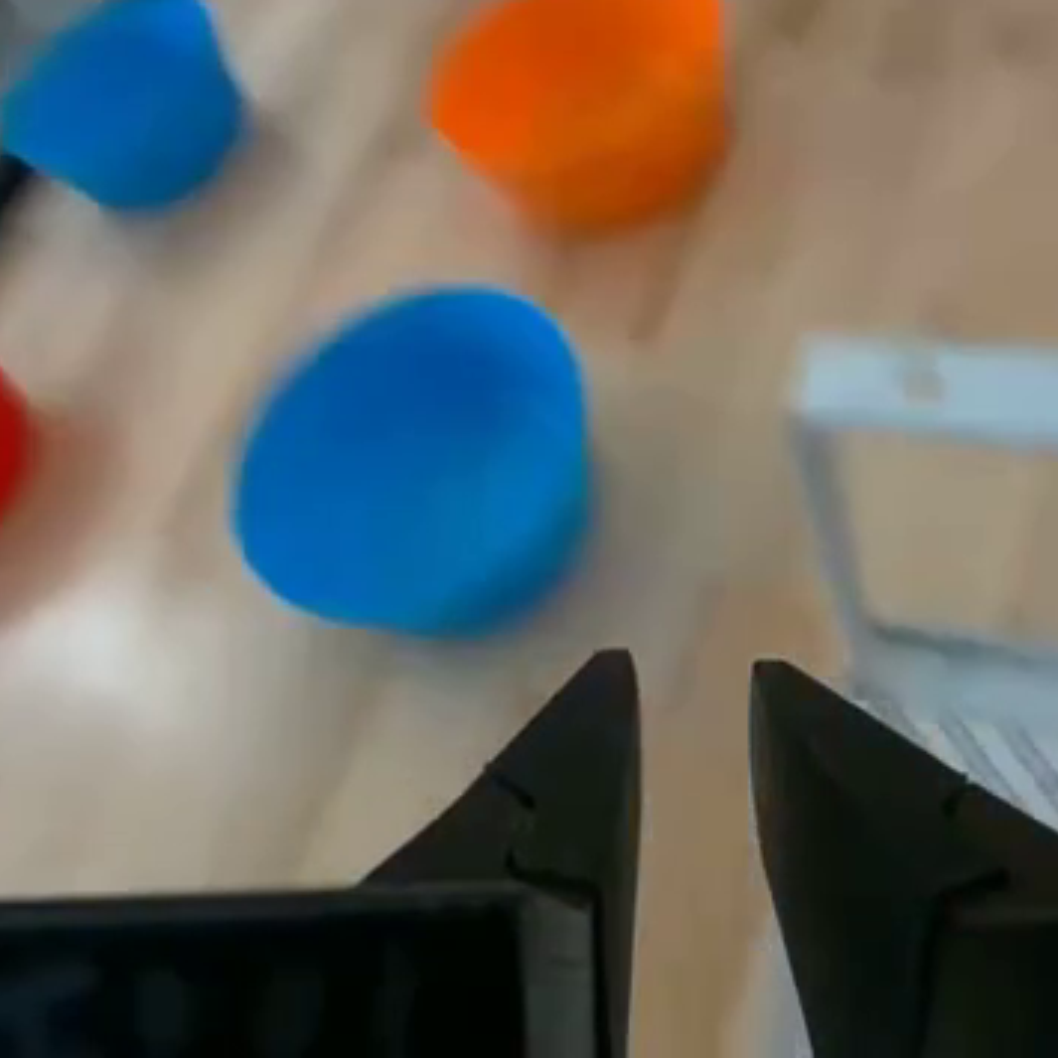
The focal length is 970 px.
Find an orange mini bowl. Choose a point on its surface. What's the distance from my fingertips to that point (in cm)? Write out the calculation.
Where the fingertips would meet: at (703, 702), depth ~ 11.0 cm
Orange mini bowl: at (600, 150), depth ~ 34.2 cm
Ahead = object depth - fingertip depth = 34.2 - 11.0 = 23.2 cm
Right of the fingertips ~ -1.5 cm
Down from the fingertips ~ -15.5 cm
Straight-line distance = sqrt(ahead**2 + right**2 + down**2) = sqrt(23.2**2 + (-1.5)**2 + (-15.5)**2) = 27.9 cm
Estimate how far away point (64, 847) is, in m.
0.317
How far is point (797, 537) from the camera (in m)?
0.291
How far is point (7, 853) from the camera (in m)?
0.323
